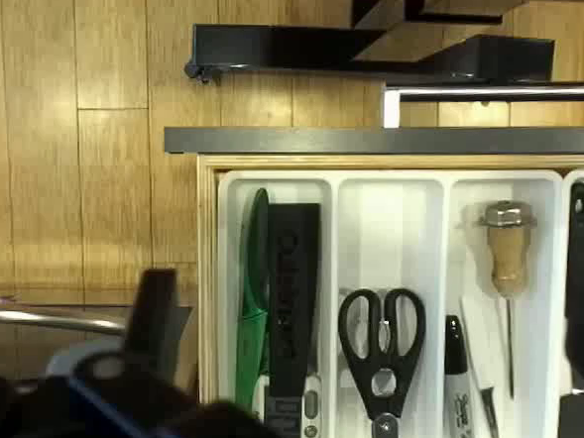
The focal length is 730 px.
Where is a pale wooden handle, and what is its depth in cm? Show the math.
Position in the image: (508, 239)
Edges: (508, 227), (508, 297)
Size in pixels = 297 - 227 = 70 px
Actual size ≈ 6.3 cm
Depth = focal length * actual size / size in pixels = 730 * 6.3 / 70 = 65.7 cm
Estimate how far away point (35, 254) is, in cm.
148.8
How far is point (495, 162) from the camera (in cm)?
57.1
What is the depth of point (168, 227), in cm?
146.9
